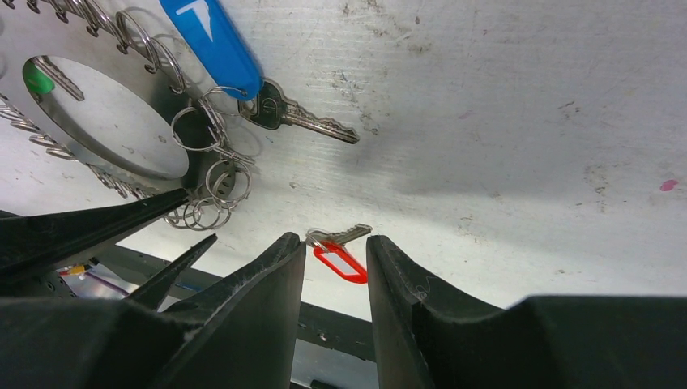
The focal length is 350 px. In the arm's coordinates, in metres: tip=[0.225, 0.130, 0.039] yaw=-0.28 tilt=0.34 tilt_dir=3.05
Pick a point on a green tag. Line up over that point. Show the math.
Green tag: pixel (39, 84)
Where the gripper would land: (355, 184)
Offset right in the picture ≈ -0.174 m
Offset up in the picture ≈ 0.016 m
Picture right, in the arm's axes = (cos(yaw), sin(yaw)) = (cos(-0.28), sin(-0.28)) = (0.961, -0.276)
Picture up, in the arm's axes = (-sin(yaw), cos(yaw)) = (0.276, 0.961)
Move = offset right * picture right + offset up * picture up = -0.174 * (0.961, -0.276) + 0.016 * (0.276, 0.961) = (-0.163, 0.063) m
New position = tip + move = (0.225, 0.130) + (-0.163, 0.063) = (0.062, 0.193) m
Length of the move = sqrt((-0.163)^2 + 0.063^2) = 0.175 m
Lined up to begin with (within 0.02 m)? 0.175 >= 0.02, so no
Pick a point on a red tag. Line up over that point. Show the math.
Red tag: pixel (337, 258)
Where the gripper would land: (355, 184)
Offset right in the picture ≈ -0.008 m
Offset up in the picture ≈ -0.077 m
Picture right, in the arm's axes = (cos(yaw), sin(yaw)) = (cos(-0.28), sin(-0.28)) = (0.961, -0.276)
Picture up, in the arm's axes = (-sin(yaw), cos(yaw)) = (0.276, 0.961)
Move = offset right * picture right + offset up * picture up = -0.008 * (0.961, -0.276) + (-0.077) * (0.276, 0.961) = (-0.029, -0.072) m
New position = tip + move = (0.225, 0.130) + (-0.029, -0.072) = (0.196, 0.058) m
Length of the move = sqrt((-0.029)^2 + (-0.072)^2) = 0.078 m
Lined up to begin with (within 0.02 m)? 0.078 >= 0.02, so no
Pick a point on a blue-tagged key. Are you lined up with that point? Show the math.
Blue-tagged key: pixel (198, 18)
Where the gripper would land: (355, 184)
Offset right in the picture ≈ -0.058 m
Offset up in the picture ≈ 0.070 m
Picture right, in the arm's axes = (cos(yaw), sin(yaw)) = (cos(-0.28), sin(-0.28)) = (0.961, -0.276)
Picture up, in the arm's axes = (-sin(yaw), cos(yaw)) = (0.276, 0.961)
Move = offset right * picture right + offset up * picture up = -0.058 * (0.961, -0.276) + 0.070 * (0.276, 0.961) = (-0.036, 0.083) m
New position = tip + move = (0.225, 0.130) + (-0.036, 0.083) = (0.189, 0.213) m
Length of the move = sqrt((-0.036)^2 + 0.083^2) = 0.090 m
Lined up (within 0.02 m)? 0.090 >= 0.02, so no
